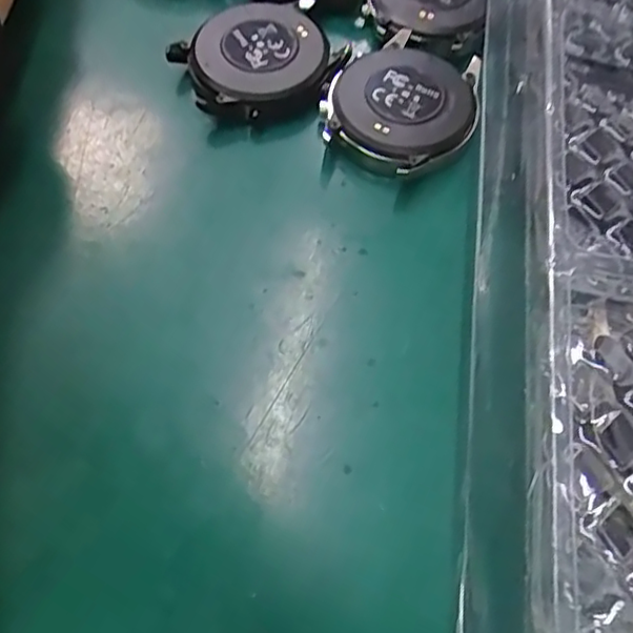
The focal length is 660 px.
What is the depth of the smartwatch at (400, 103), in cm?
20.4
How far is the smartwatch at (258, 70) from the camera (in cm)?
21.0
